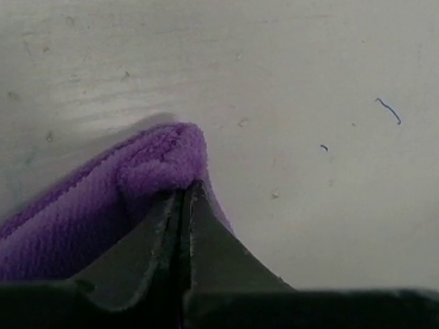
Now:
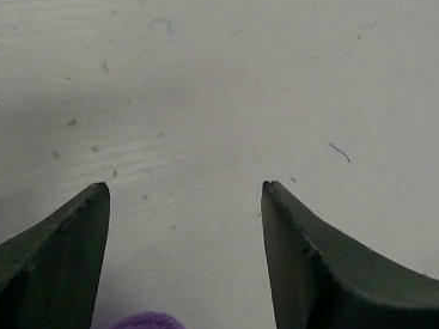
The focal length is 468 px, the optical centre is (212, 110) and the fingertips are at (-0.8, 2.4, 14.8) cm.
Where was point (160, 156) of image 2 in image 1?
[127, 110]
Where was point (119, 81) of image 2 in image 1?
out of view
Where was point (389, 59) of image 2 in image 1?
out of view
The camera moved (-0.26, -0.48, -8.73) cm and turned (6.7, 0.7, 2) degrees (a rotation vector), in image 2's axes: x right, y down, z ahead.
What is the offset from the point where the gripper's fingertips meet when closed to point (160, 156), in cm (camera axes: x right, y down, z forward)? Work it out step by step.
Same point in image 1: (127, 110)
Lens distortion: small
With the camera's turn undone = (127, 110) rotated by (-6.7, -0.7, -2) degrees = (121, 168)
Disparity in x = 121 - 160 = -39 px
Pixels from centre = 121 - 212 = -91 px
Depth = (focal length * move right - pixels from centre * move ahead) / disparity = (468 * (-0.26) - (-91) * (-8.73)) / (-39) = (-121.68 - 794.43) / (-39) = -916.11 / (-39) = 23.5 cm
Right of the camera = (x - centre x) * depth / focal length = (160 - 212) * 23.5 / 468 = -2.6 cm
Down from the camera = (y - centre y) * depth / focal length = (156 - 110) * 23.5 / 468 = 2.3 cm
From the fingertips = (right, down, depth) - fingertips = (-2.6, 2.3, 23.5) - (-0.8, 2.4, 14.8) = (-1.8, -0.1, 8.7) cm
Between the fingers? no
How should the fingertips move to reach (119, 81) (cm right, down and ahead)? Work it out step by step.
Same point in image 1: out of view, so can't triangulate
Depth by eye ~ 21.9 cm
Right of the camera = (x - centre x) * depth / focal length = (119 - 212) * 21.9 / 468 = -4.4 cm
Down from the camera = (y - centre y) * depth / focal length = (81 - 110) * 21.9 / 468 = -1.4 cm
From the fingertips = (right, down, depth) - fingertips = (-4.4, -1.4, 21.9) - (-0.8, 2.4, 14.8) = (-3.6, -3.8, 7.1) cm
Between the fingers? no
